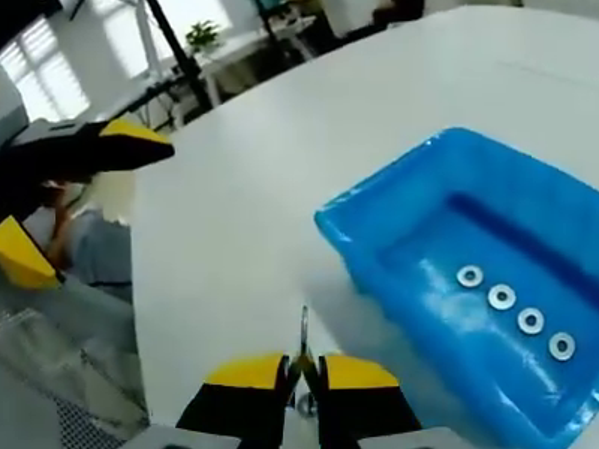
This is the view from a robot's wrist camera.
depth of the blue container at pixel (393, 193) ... 7.6 inches
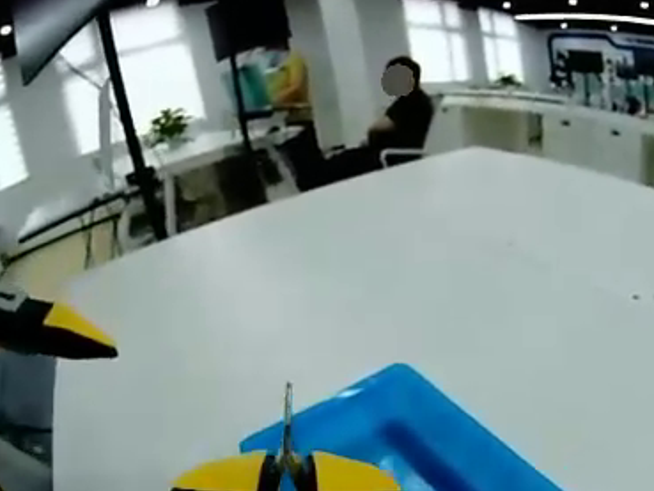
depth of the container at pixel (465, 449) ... 7.4 inches
